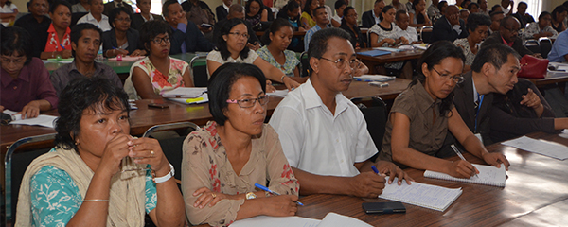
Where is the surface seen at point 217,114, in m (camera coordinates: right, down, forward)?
(-0.22, 0.00, 1.54)

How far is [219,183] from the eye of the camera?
1.51 metres

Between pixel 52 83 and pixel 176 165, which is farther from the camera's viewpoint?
pixel 52 83

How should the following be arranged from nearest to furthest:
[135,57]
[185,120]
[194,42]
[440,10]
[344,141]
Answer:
[344,141] < [185,120] < [135,57] < [194,42] < [440,10]

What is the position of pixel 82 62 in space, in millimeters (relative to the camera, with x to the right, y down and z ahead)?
(-1409, -355, 3213)

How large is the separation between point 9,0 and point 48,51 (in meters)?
3.29

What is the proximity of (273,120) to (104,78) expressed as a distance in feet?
2.49

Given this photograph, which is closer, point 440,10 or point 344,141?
point 344,141

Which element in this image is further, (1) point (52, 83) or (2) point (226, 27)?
(2) point (226, 27)

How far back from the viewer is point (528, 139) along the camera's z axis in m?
2.29

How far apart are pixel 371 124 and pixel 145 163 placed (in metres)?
1.36

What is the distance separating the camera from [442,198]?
149 centimetres

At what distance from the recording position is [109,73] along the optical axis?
3217 millimetres

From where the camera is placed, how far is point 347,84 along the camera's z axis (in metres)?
2.00

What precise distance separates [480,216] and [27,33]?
2.52m

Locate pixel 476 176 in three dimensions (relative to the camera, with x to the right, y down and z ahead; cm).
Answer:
(73, 24, 173)

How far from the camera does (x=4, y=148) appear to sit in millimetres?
1954

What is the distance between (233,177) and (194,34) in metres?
4.62

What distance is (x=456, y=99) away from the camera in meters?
2.56

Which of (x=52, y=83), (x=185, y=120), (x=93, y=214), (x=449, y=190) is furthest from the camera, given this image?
(x=52, y=83)

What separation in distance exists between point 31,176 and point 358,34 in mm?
6325

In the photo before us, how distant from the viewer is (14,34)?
256cm

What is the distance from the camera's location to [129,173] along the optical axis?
139 centimetres
